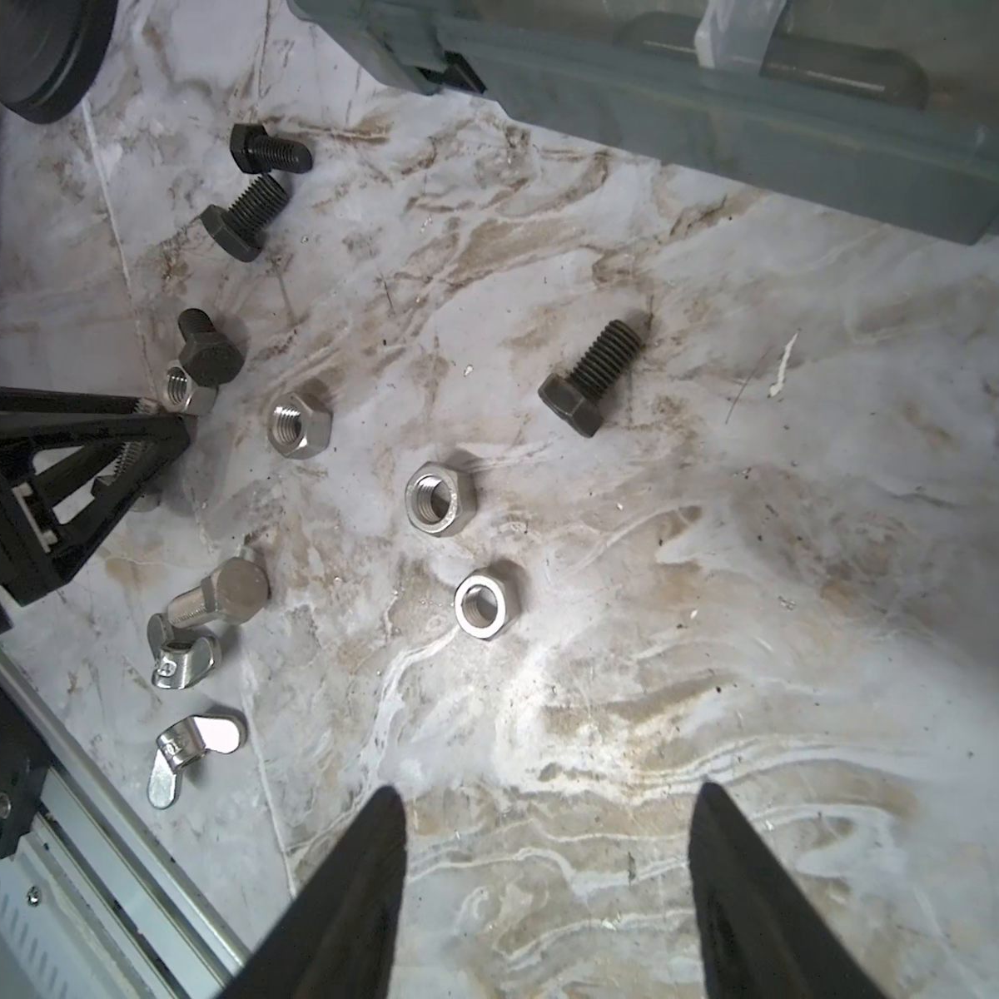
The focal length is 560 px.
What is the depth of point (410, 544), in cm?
22.2
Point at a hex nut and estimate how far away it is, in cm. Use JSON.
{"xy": [485, 594], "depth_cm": 20.7}
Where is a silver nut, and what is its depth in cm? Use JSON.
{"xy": [440, 494], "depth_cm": 21.7}
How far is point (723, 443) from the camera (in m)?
0.176
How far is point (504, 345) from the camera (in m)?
0.207
